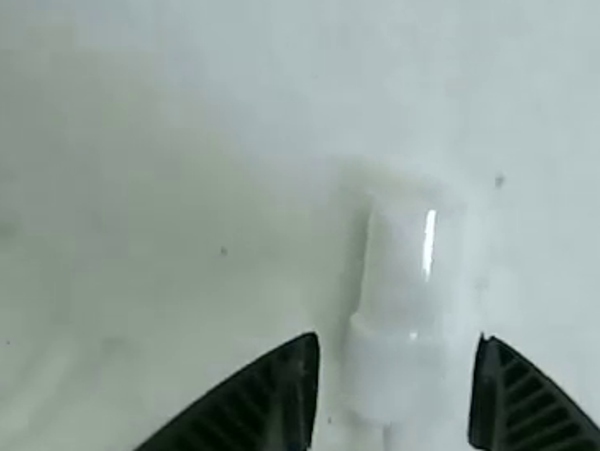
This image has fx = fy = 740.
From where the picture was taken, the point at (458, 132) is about 14.1 cm away.
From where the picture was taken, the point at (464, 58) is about 13.8 cm away.
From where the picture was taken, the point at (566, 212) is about 14.2 cm away.
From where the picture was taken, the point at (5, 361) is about 16.8 cm away.
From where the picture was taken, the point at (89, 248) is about 15.8 cm away.
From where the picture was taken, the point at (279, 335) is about 15.7 cm away.
